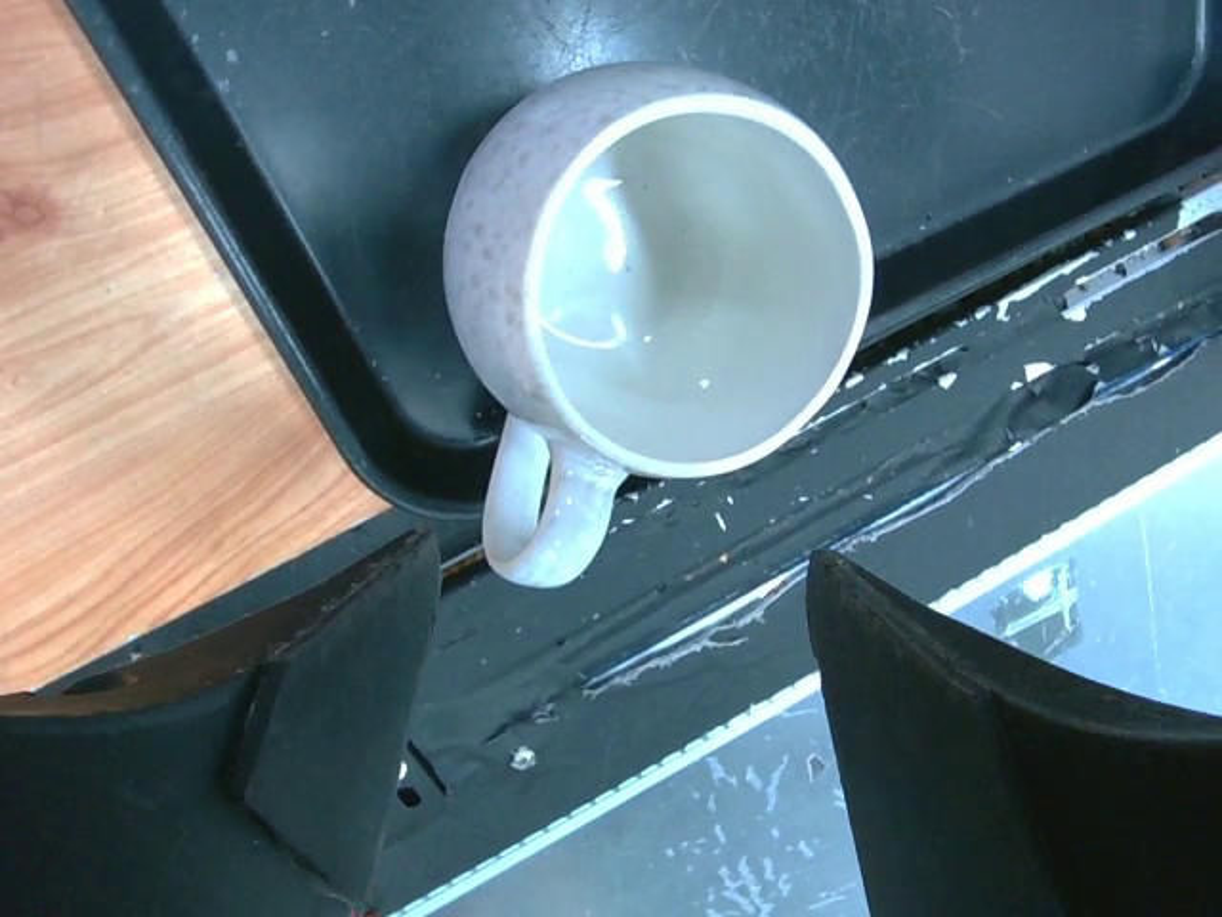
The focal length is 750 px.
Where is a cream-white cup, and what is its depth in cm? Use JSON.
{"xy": [659, 258], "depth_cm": 22.4}
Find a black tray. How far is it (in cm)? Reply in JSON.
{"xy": [995, 128], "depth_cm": 25.3}
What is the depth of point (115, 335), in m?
0.20
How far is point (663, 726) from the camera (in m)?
0.30
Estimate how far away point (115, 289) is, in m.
0.19
